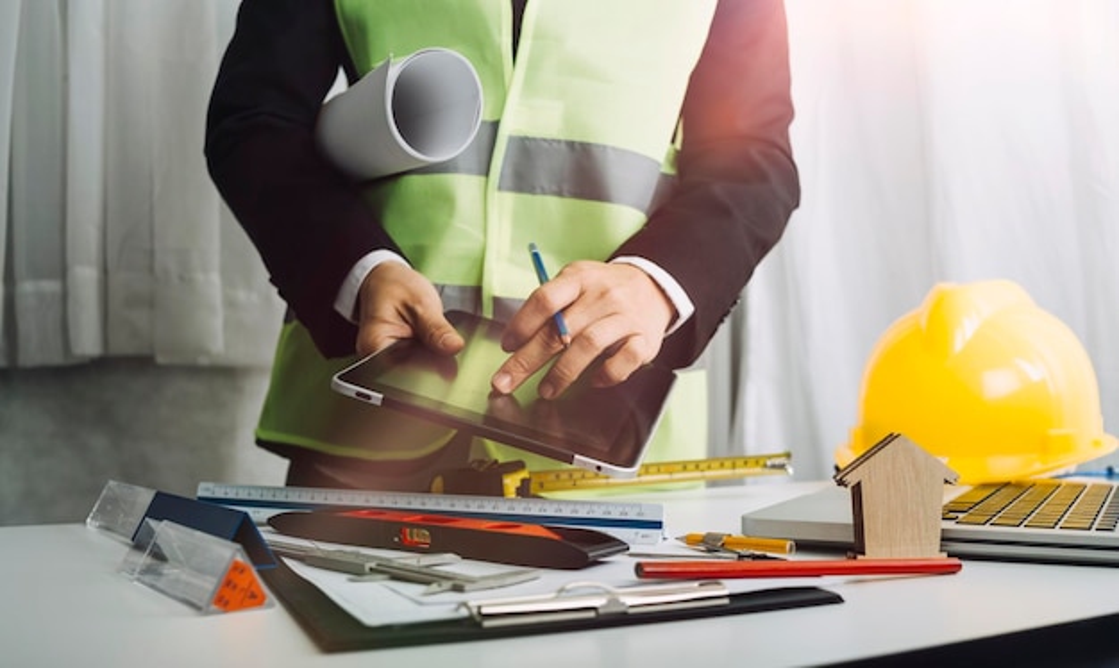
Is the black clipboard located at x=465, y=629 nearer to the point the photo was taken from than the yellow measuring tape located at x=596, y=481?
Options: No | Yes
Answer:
Yes
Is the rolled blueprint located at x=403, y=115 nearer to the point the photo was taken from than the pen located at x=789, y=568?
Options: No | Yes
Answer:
No
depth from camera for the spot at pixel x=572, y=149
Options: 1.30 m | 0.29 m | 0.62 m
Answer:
1.30 m
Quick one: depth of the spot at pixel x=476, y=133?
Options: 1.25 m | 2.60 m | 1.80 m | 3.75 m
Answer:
1.25 m
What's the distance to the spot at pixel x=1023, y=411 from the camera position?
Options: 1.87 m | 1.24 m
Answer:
1.24 m
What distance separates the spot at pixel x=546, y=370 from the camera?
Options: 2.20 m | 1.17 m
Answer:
1.17 m
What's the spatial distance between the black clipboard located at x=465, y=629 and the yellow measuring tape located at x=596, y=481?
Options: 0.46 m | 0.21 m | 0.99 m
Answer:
0.46 m
